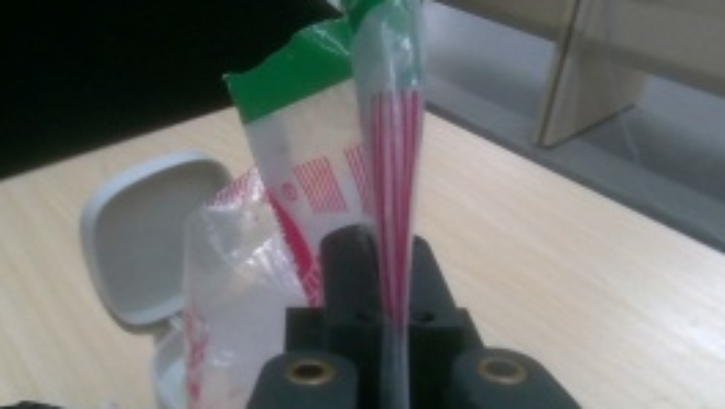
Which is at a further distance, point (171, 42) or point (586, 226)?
point (171, 42)

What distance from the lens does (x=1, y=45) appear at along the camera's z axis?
0.826 m

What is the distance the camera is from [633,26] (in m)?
1.617

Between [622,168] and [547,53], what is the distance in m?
0.817

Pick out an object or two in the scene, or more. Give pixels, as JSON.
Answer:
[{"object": "thin film", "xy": [391, 133]}]

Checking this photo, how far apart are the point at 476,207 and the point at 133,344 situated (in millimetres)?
315

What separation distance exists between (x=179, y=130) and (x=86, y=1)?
15.86 inches

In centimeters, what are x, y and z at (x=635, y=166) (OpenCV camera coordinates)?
(80.6, -11.2, 185.0)

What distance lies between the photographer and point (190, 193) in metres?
0.263

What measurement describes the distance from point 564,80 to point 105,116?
4.258ft

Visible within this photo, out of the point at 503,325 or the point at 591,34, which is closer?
the point at 503,325

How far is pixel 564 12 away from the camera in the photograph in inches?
67.29

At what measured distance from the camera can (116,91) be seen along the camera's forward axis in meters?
0.983

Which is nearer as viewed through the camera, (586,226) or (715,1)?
(586,226)

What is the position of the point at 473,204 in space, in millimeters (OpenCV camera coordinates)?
(100, 1, 554)

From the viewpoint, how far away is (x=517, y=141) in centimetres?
193.2

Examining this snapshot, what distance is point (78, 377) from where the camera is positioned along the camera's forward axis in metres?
0.368

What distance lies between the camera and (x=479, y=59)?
2472mm
